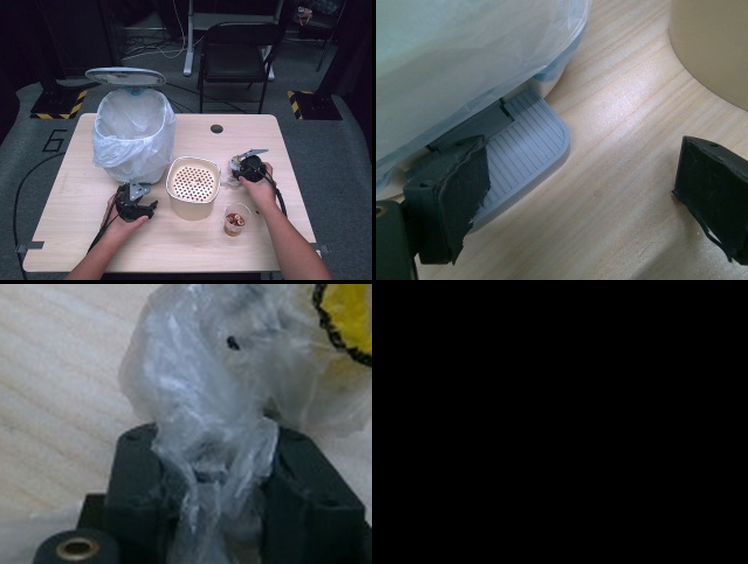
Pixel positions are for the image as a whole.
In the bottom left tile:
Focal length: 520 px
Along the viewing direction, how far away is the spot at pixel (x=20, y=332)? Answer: About 13.2 cm from the camera.
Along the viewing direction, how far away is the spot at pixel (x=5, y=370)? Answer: About 12.7 cm from the camera.
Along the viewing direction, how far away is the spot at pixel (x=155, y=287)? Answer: About 13.9 cm from the camera.
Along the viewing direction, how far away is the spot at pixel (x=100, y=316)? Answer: About 13.5 cm from the camera.
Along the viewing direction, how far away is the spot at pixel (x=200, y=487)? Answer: About 8.6 cm from the camera.
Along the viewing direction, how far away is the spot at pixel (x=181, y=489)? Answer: About 8.6 cm from the camera.
